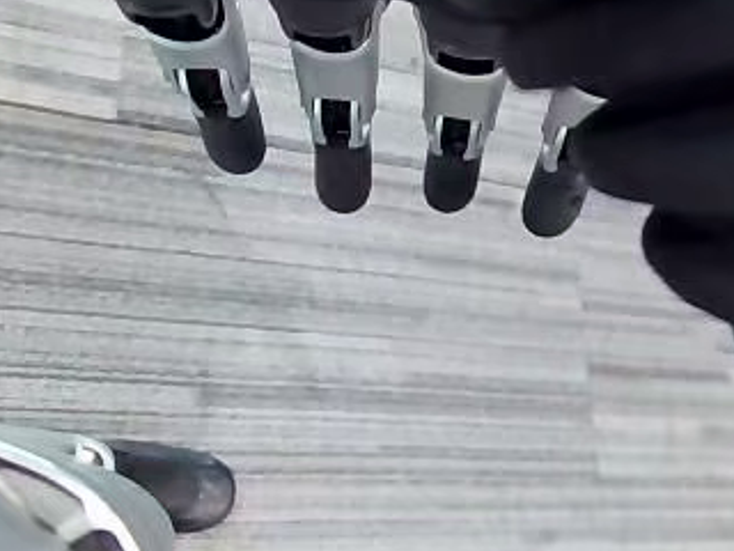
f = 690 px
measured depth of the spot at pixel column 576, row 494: 58 centimetres
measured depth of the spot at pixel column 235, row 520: 54 centimetres
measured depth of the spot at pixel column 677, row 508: 58 centimetres
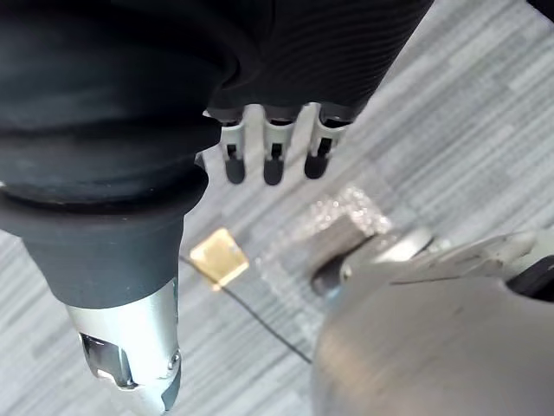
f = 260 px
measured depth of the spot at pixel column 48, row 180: 5 centimetres
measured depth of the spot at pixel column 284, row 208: 60 centimetres
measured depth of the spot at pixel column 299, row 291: 57 centimetres
